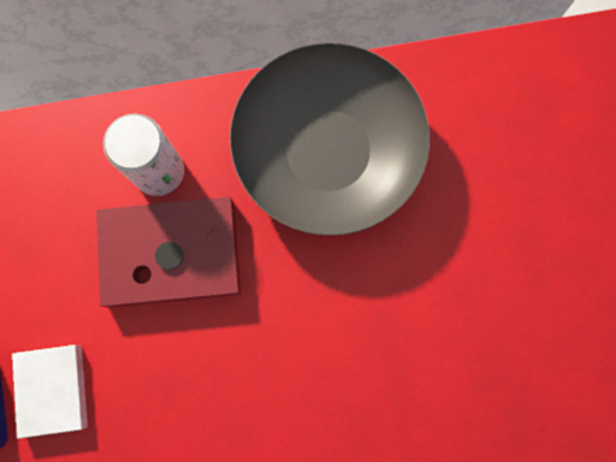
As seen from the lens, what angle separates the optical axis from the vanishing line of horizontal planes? roughly 80 degrees
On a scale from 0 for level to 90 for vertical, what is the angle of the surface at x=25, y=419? roughly 0 degrees
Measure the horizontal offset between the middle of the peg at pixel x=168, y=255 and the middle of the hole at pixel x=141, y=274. roughly 4 centimetres
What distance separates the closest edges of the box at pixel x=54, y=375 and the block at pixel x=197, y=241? roughly 5 centimetres
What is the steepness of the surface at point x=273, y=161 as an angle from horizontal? roughly 21 degrees
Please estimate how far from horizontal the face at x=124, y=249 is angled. roughly 0 degrees
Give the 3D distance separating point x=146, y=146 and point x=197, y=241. roughly 14 centimetres
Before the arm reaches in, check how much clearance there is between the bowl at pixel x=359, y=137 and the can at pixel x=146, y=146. roughly 7 centimetres
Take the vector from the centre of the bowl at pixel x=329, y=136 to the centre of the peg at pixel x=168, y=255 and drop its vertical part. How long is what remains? roughly 24 centimetres
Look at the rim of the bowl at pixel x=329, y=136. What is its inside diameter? roughly 23 centimetres
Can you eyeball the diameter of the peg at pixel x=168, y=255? roughly 3 centimetres
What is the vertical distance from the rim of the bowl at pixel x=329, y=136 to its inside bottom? roughly 6 centimetres
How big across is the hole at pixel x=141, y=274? roughly 2 centimetres
